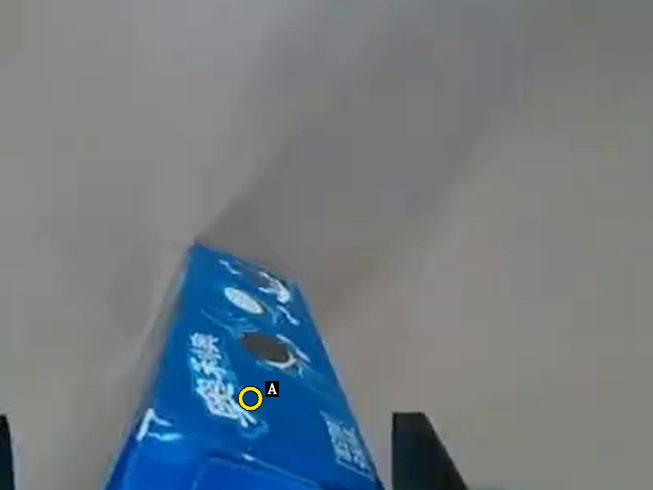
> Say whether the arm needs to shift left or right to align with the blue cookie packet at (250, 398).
right
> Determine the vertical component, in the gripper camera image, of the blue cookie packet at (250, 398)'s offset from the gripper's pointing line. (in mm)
7 up
